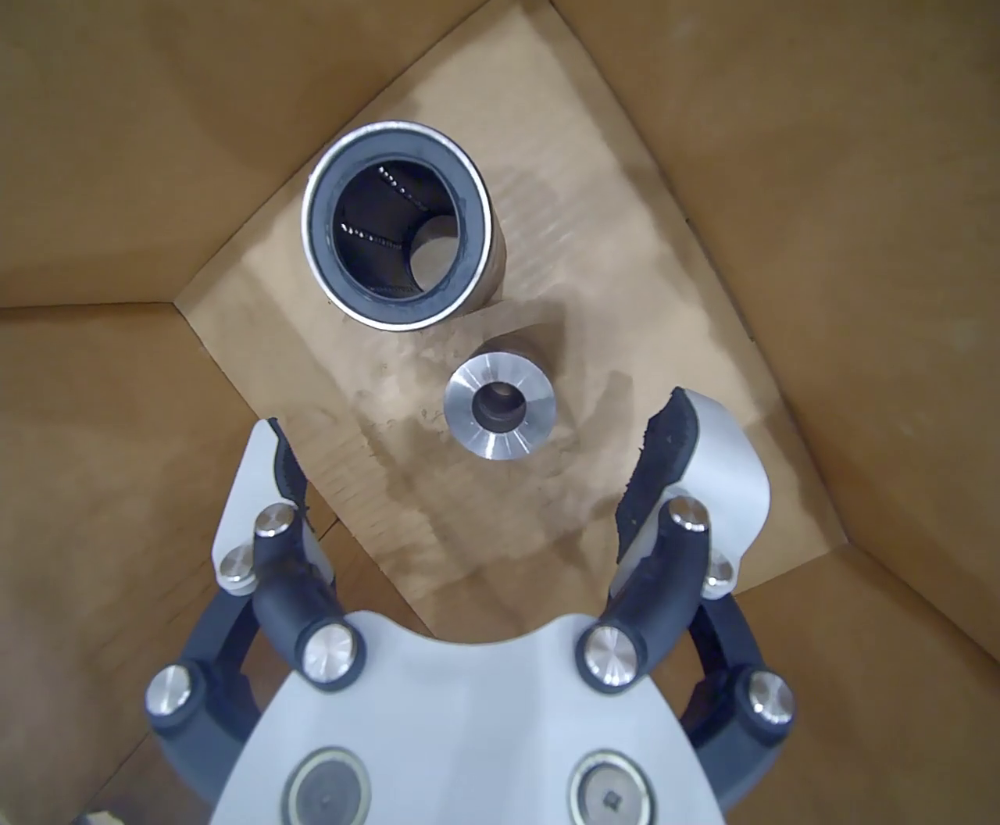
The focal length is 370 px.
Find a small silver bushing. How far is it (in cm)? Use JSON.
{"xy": [500, 408], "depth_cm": 13.0}
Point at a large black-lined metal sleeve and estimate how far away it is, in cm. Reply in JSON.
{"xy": [399, 227], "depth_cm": 13.8}
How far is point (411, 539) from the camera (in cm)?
20.0
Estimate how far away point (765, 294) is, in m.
0.125
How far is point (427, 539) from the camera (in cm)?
19.8
